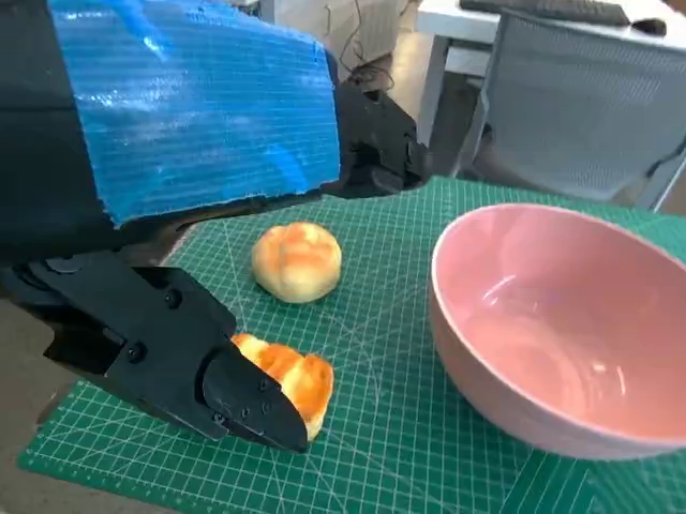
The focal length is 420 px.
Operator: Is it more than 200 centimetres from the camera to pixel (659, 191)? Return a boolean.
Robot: False
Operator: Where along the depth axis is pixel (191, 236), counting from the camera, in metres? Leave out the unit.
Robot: 0.42
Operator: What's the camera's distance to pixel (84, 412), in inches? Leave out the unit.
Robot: 11
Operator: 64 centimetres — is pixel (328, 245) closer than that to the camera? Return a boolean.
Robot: True
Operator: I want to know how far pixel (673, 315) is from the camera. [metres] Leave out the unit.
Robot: 0.29
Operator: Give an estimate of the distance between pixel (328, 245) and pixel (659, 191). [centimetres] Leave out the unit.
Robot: 99
